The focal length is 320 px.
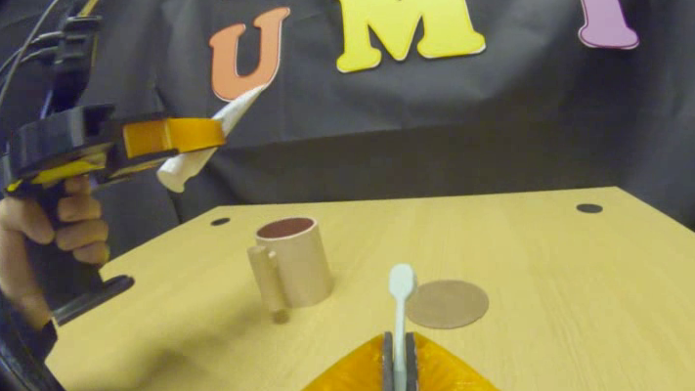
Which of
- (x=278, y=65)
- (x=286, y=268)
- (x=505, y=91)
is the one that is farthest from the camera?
(x=278, y=65)

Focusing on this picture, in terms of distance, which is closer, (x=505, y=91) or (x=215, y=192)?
(x=505, y=91)

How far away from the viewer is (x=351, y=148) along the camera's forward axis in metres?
0.748

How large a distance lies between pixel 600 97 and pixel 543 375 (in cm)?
63.7

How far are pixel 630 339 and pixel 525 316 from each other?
120 millimetres

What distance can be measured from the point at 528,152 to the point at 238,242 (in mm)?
663

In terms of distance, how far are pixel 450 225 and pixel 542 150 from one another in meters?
0.305

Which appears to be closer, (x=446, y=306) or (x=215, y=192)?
(x=446, y=306)

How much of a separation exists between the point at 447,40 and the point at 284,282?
2.137ft

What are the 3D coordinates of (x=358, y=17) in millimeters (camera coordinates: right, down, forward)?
(4, -522, 689)

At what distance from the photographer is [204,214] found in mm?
921

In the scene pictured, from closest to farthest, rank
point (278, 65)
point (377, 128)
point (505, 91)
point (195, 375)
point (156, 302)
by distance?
point (195, 375)
point (156, 302)
point (505, 91)
point (377, 128)
point (278, 65)

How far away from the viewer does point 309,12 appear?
0.745 metres

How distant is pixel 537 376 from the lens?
17.7cm

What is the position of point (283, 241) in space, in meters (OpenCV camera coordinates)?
(-0.071, 0.057, 0.336)

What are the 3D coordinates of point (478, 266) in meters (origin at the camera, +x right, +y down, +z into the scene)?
(0.171, 0.108, 0.378)

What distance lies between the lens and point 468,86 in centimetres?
61.1

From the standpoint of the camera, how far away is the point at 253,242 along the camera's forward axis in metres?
0.610

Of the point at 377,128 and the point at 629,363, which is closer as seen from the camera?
the point at 629,363

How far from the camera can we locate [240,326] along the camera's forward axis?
1.079 ft

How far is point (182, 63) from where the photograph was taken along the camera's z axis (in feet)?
3.128

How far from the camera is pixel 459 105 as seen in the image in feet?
2.060

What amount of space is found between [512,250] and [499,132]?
343 mm
